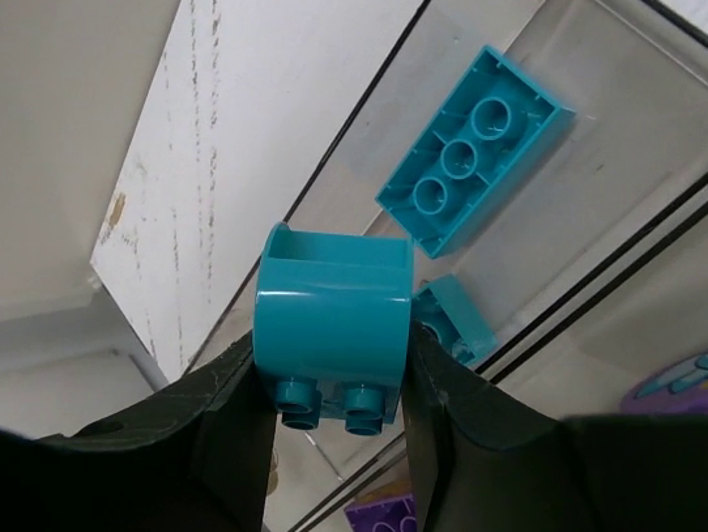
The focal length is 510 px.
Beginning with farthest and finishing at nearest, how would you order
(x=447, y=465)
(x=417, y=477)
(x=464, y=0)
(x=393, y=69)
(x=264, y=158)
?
(x=264, y=158) > (x=393, y=69) > (x=464, y=0) > (x=417, y=477) > (x=447, y=465)

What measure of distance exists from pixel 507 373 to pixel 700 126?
0.102 metres

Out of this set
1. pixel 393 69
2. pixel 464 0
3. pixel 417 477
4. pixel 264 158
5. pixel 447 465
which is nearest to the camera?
pixel 447 465

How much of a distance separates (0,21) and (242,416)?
23.4 centimetres

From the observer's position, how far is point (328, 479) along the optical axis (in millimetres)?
244

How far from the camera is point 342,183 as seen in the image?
22.4 cm

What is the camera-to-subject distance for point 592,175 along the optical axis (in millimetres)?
164

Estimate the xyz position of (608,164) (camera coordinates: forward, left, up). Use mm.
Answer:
(161, -81, 32)

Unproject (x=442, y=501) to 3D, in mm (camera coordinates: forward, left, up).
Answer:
(71, -12, -33)

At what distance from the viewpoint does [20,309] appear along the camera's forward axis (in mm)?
369

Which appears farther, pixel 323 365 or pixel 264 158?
pixel 264 158

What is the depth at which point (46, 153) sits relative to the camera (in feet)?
0.952

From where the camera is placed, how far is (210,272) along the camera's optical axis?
0.288 meters

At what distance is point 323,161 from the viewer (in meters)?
0.229

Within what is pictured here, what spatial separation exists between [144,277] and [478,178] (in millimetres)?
242

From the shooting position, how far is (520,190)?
0.178 metres

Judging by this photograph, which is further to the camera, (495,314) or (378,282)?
(495,314)

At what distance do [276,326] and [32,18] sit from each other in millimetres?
221

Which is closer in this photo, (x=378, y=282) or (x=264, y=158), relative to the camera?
(x=378, y=282)

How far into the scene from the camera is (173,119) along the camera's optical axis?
28.8cm

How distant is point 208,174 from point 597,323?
0.204 meters

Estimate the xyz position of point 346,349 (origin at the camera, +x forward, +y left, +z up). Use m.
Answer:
(0.109, 0.001, -0.018)

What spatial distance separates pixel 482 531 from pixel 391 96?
0.175 meters
